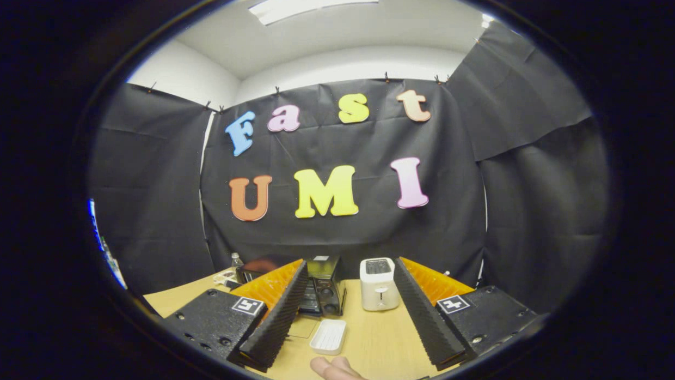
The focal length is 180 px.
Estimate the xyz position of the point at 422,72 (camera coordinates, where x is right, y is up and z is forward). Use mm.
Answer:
(701, 1140, 1032)

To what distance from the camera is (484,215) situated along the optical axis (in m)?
0.783

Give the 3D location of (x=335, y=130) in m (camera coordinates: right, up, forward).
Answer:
(-0.014, 0.412, 1.019)

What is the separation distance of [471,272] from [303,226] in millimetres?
1123

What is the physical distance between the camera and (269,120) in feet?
3.562

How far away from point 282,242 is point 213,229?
61.0cm

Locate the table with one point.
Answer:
(374,342)

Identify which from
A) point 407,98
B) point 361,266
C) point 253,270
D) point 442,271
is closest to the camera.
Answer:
point 253,270

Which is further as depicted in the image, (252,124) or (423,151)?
(252,124)

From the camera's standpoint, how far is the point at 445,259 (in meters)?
0.809

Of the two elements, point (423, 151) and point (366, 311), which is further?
point (423, 151)

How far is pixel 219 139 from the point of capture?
1126 millimetres

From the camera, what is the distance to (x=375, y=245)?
0.883m

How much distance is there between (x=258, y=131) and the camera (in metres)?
1.093

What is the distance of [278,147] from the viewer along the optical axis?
105.8cm

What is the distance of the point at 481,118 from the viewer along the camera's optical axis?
0.679m

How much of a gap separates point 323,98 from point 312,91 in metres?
0.122

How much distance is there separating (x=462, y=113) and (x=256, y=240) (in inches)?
65.10
